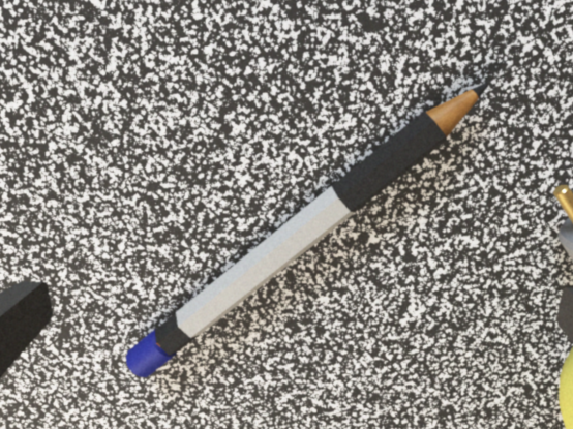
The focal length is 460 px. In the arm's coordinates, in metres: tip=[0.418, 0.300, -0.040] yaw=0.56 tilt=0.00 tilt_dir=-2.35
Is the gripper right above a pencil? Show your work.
Pencil: at (302, 232)
Where the gripper would land: (309, 234)
Error right in the picture ≈ -0.002 m
Error up in the picture ≈ 0.000 m
Picture right, in the arm's axes = (cos(yaw), sin(yaw)) = (cos(0.56), sin(0.56)) = (0.847, 0.531)
Picture up, in the arm's axes = (-sin(yaw), cos(yaw)) = (-0.531, 0.847)
Move = error right * picture right + error up * picture up = -0.002 * (0.847, 0.531) + 0.000 * (-0.531, 0.847) = (-0.002, -0.001) m
Goal = tip + move = (0.418, 0.300) + (-0.002, -0.001) = (0.416, 0.299) m
Length of the move = sqrt((-0.002)^2 + (-0.001)^2) = 0.002 m
Lined up (within 0.02 m)? 0.002 < 0.02, so yes
